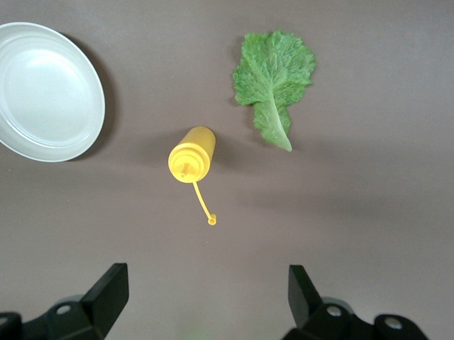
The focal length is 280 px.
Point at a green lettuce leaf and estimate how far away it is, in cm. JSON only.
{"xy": [272, 74], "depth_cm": 39.4}
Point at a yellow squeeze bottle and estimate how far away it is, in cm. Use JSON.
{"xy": [189, 159], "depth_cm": 30.0}
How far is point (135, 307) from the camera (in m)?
0.56
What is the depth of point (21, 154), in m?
0.43
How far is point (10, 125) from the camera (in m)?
0.43
